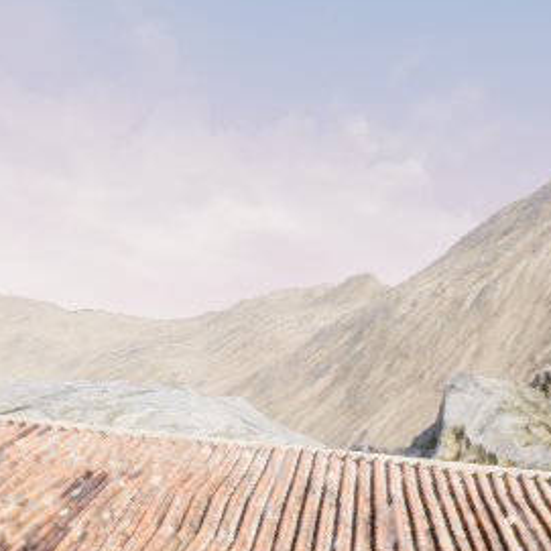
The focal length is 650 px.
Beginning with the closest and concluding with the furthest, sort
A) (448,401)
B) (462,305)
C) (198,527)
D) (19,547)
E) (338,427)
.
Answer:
(19,547) → (198,527) → (448,401) → (338,427) → (462,305)

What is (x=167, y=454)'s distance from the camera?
7.95m

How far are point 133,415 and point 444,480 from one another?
13.9 m

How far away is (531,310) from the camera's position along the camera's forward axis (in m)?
48.1

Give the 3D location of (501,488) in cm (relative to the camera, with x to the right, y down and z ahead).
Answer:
(275, 263, 751)

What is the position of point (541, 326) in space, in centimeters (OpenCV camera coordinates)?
(1885, 387, 4498)

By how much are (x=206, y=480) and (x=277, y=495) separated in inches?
33.6

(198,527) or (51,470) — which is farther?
(51,470)

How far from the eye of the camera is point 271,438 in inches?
925

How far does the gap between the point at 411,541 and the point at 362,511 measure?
695 mm

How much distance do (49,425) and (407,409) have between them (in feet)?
120

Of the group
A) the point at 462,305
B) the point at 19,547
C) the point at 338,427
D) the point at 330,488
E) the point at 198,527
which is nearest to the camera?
the point at 19,547

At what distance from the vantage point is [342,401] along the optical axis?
164 feet

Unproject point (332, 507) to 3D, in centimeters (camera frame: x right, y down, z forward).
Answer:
(63, 256, 678)

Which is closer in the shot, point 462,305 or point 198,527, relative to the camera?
point 198,527

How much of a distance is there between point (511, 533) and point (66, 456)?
5.24 meters

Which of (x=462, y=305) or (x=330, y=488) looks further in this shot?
(x=462, y=305)

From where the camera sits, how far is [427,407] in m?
41.4

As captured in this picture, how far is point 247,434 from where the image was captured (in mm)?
22267

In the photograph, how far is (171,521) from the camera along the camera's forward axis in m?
6.20

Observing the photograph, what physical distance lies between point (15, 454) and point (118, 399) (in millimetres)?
14640

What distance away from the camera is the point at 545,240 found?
59.5 metres

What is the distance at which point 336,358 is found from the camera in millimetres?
60762
